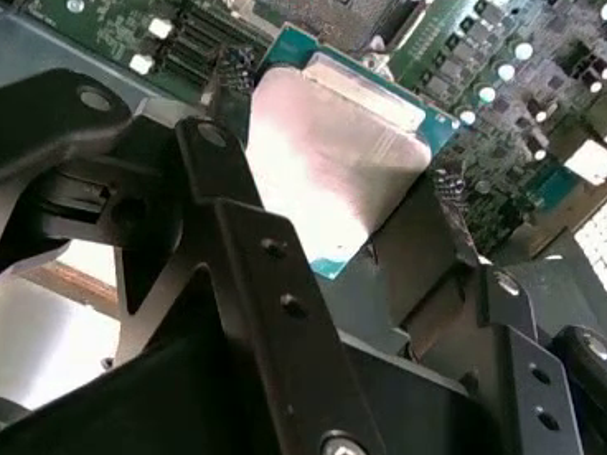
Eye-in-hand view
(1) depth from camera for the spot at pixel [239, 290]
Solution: 7.8 centimeters
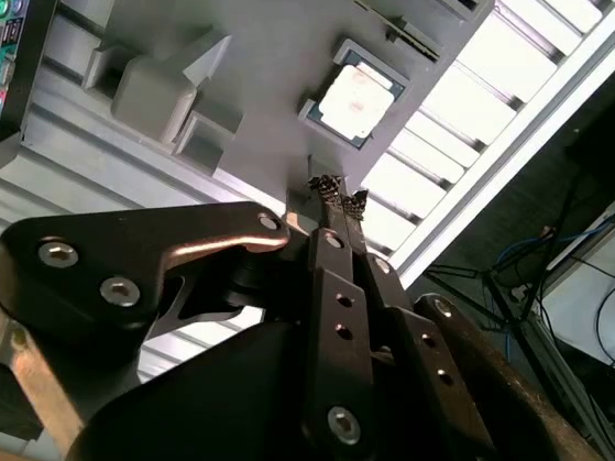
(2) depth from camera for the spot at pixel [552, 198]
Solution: 132.7 centimeters
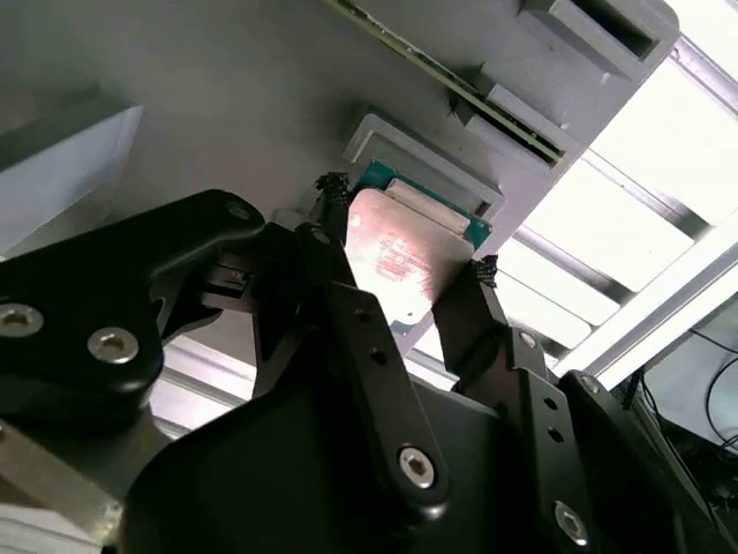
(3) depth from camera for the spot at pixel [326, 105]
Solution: 15.7 centimeters
